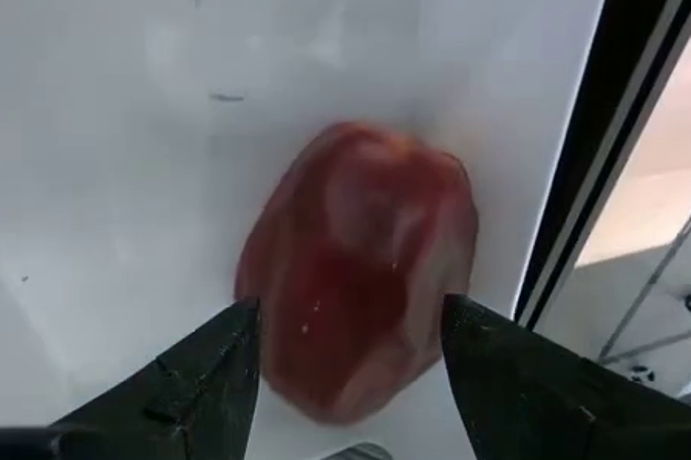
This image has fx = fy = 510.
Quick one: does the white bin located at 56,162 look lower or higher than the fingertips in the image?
higher
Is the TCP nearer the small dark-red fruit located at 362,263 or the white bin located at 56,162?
the small dark-red fruit
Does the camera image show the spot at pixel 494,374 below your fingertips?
yes
